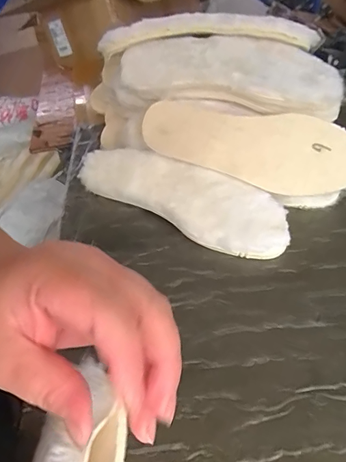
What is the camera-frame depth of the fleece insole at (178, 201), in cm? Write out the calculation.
Opposite edges: (84, 160), (289, 240)
Real size across the view ≈ 26.5 cm
Size in pixels = √((289 - 84)² + (240 - 160)²) = 220 px
Focal length ≈ 400 px
Distance = focal length × real size / size in pixels = 400 × 26.5 / 220 = 48.2 cm
